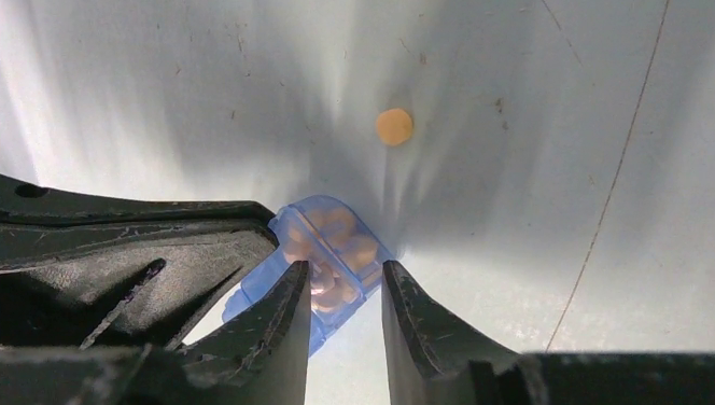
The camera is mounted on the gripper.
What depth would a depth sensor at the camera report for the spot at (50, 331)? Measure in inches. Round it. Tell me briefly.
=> About 6 in from the camera.
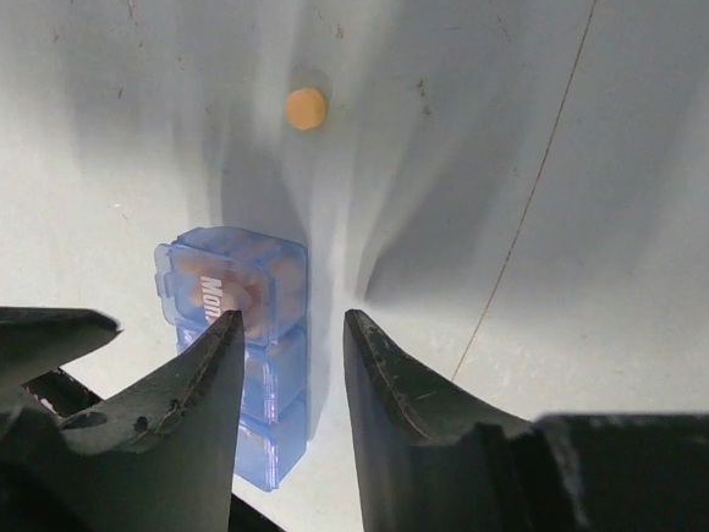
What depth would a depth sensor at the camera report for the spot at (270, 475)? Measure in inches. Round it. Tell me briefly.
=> About 7 in from the camera.
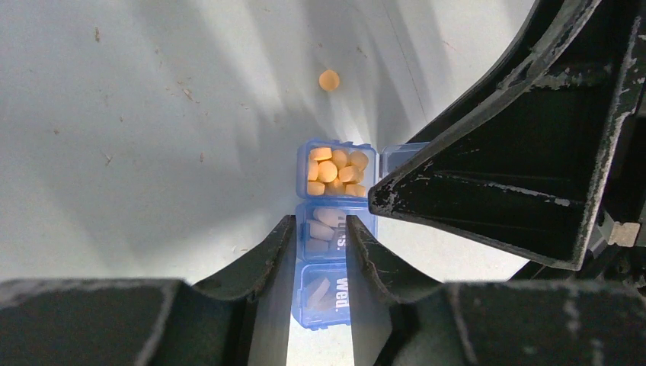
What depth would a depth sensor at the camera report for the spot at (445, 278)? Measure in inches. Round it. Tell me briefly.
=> About 8 in from the camera.
